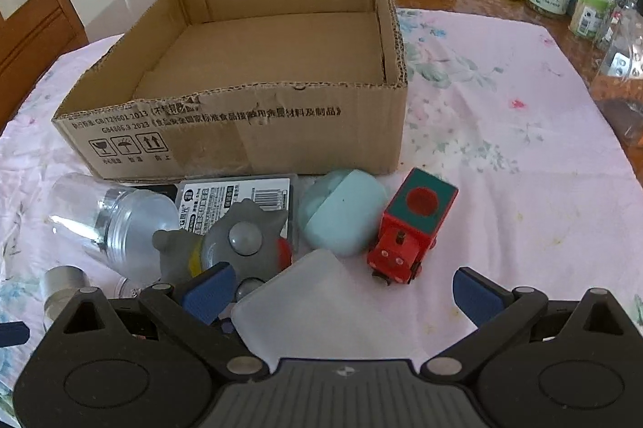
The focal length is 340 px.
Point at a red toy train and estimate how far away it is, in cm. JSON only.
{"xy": [415, 213], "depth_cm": 16.1}
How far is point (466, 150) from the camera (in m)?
0.245
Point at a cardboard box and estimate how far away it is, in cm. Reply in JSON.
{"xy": [279, 70], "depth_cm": 28.2}
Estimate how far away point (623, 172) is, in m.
0.231
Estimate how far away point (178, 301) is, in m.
0.090
